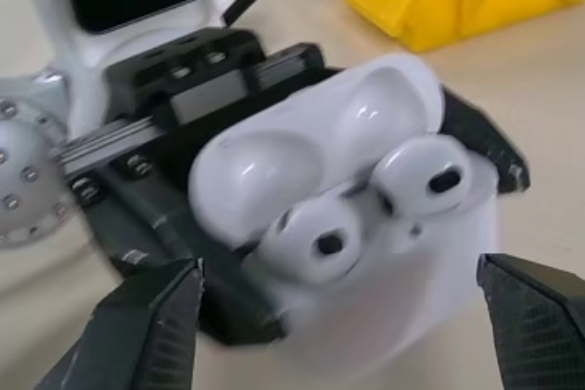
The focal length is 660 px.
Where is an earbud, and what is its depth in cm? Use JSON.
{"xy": [424, 178], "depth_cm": 13.5}
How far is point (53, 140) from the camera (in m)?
0.24
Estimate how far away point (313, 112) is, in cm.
13.3
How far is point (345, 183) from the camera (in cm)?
13.4
